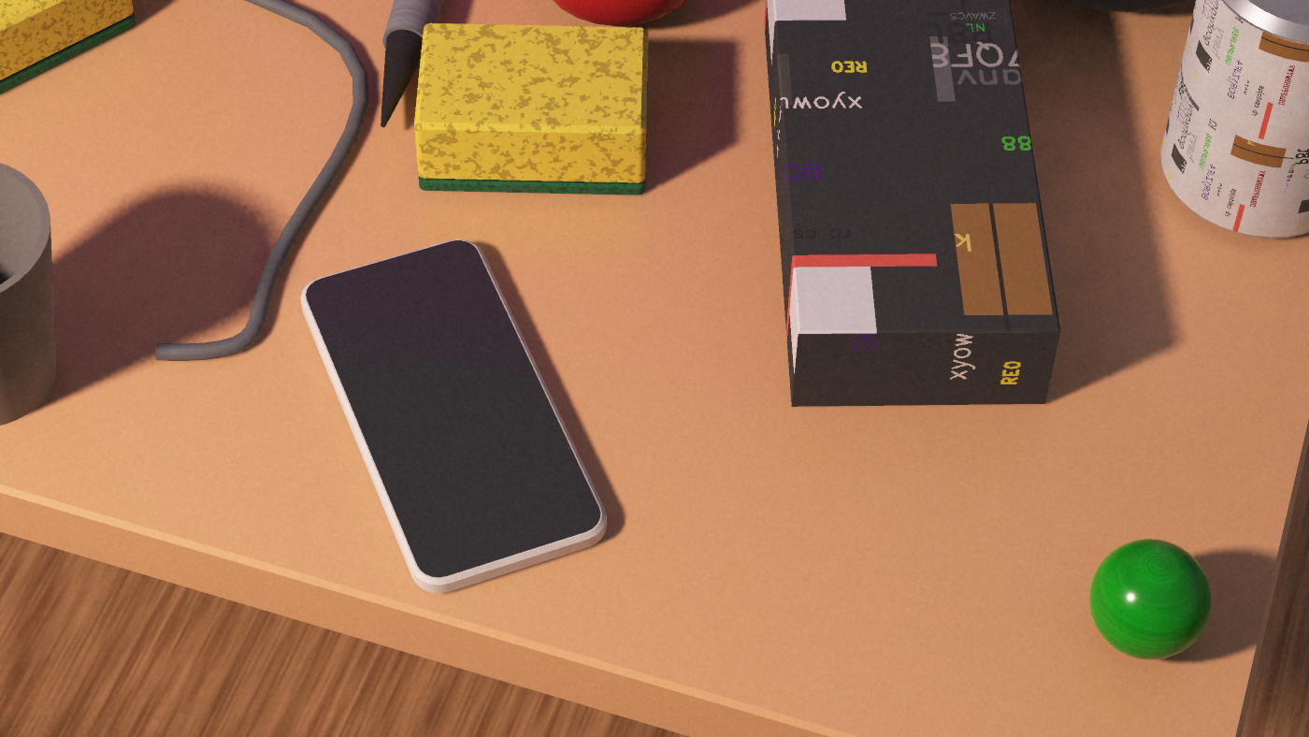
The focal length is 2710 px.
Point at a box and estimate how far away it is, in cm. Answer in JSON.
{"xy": [908, 205], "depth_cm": 97.2}
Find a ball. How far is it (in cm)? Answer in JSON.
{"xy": [1150, 599], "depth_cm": 87.6}
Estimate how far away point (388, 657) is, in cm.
167.2
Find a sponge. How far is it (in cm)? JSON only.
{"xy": [532, 108], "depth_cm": 100.8}
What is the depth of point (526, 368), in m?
0.968
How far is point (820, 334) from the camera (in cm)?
93.6
